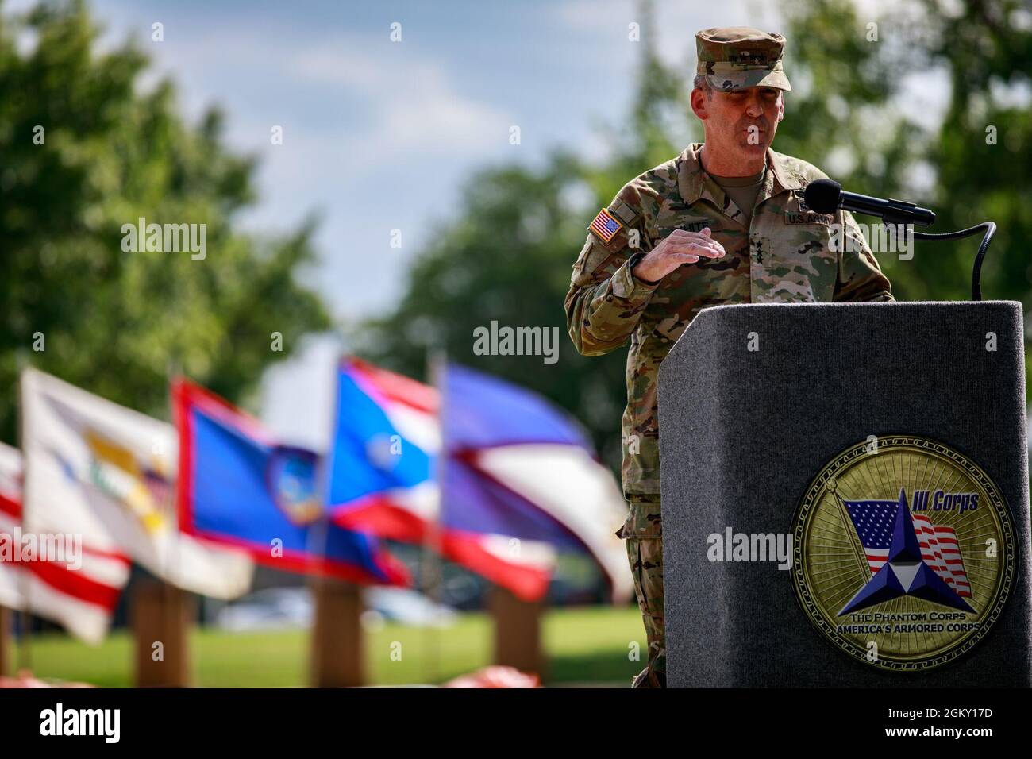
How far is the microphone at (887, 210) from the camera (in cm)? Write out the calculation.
Opposite edges: (802, 197), (935, 214)
True size across the view ~ 31.3 cm
Apparent size = sqrt((935 - 802)**2 + (214 - 197)**2) = 134 px
Focal length ~ 1360 px
Depth = focal length * true size / apparent size = 1360 * 31.3 / 134 = 317.7 cm
